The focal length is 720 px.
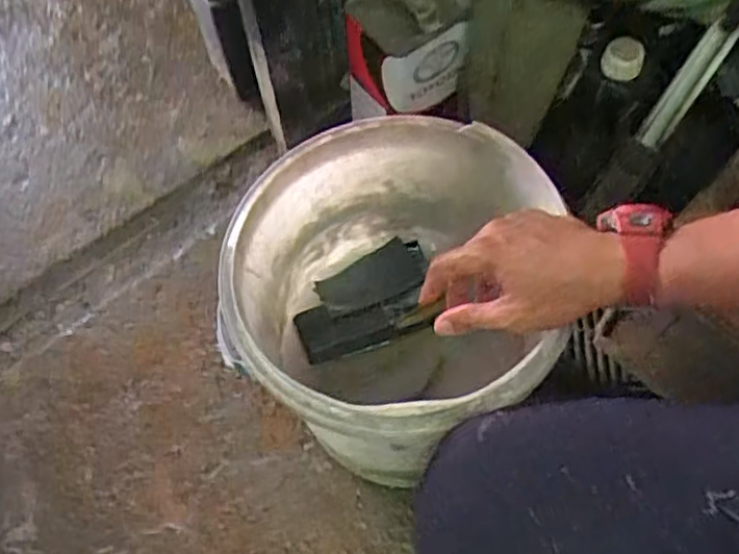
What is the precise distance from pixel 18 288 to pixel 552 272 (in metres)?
0.704

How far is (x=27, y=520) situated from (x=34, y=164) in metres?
0.458

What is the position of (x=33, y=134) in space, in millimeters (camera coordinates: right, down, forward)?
(-456, -193, 972)

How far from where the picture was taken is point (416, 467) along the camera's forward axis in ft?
2.276

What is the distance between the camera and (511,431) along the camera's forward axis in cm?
47.5

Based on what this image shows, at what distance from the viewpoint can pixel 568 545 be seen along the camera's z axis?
0.442 m

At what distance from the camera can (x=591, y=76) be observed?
0.728 m

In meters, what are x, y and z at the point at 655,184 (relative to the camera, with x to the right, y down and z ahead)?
(0.328, -0.106, 0.821)

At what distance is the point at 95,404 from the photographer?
0.846 m

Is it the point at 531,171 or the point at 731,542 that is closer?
the point at 731,542

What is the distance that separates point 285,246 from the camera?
0.698 m

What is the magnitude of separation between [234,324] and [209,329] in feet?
1.122

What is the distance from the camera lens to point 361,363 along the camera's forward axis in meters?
0.730

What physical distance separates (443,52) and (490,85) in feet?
0.374

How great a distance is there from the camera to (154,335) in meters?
0.875

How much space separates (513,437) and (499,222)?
15.6cm

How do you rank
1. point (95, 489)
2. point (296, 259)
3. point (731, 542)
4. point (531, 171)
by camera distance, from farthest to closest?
point (95, 489) > point (296, 259) > point (531, 171) > point (731, 542)

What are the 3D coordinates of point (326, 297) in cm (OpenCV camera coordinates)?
(-4.9, 2.3, 80.5)

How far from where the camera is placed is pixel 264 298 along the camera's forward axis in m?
0.684

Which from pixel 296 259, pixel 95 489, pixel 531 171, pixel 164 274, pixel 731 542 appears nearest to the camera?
pixel 731 542

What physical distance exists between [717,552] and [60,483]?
2.226 ft

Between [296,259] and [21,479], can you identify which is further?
[21,479]

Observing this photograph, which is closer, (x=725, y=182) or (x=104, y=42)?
(x=725, y=182)
